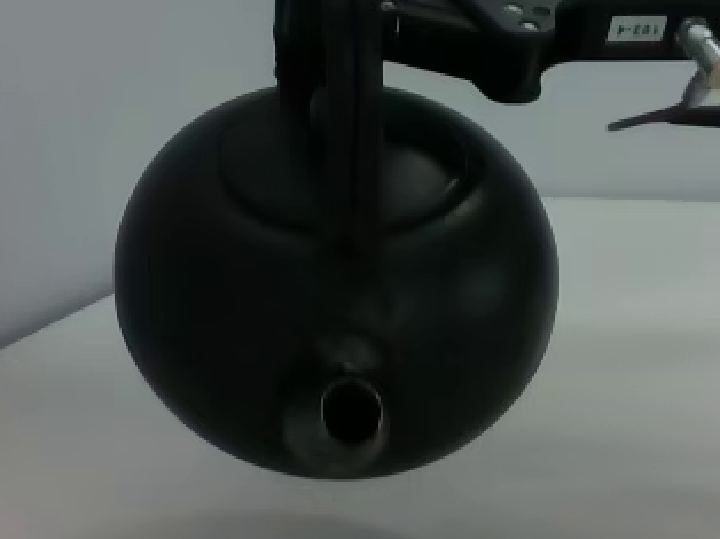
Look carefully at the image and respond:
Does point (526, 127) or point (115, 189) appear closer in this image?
point (115, 189)

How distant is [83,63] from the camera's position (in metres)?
0.738

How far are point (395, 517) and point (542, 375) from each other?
141 millimetres

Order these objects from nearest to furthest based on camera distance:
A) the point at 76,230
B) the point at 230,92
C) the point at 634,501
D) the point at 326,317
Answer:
the point at 326,317, the point at 634,501, the point at 76,230, the point at 230,92

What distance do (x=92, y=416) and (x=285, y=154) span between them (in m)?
0.261

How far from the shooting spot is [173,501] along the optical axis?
502 mm

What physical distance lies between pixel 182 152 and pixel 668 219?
50.8 cm

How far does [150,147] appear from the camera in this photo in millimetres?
800

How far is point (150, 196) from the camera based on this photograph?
14.92 inches

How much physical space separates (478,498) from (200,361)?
158mm

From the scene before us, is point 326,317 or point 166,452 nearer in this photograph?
point 326,317

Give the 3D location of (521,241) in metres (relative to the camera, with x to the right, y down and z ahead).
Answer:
(0.043, -0.007, 0.375)

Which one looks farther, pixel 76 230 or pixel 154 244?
pixel 76 230

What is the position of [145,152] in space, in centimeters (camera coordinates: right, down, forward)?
(-12.4, -6.7, 79.8)

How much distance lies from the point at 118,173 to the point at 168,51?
8.5 centimetres

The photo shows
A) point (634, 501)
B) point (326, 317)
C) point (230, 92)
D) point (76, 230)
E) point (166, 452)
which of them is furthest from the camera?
point (230, 92)

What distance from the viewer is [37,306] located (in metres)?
0.723

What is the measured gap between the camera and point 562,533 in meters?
0.458

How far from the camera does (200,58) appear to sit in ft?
2.757

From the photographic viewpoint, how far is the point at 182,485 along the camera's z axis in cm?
51.5

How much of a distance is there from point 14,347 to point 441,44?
1.220 ft

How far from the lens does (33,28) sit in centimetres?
69.9

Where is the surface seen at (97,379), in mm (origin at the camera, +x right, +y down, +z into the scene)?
(-120, 51, 636)
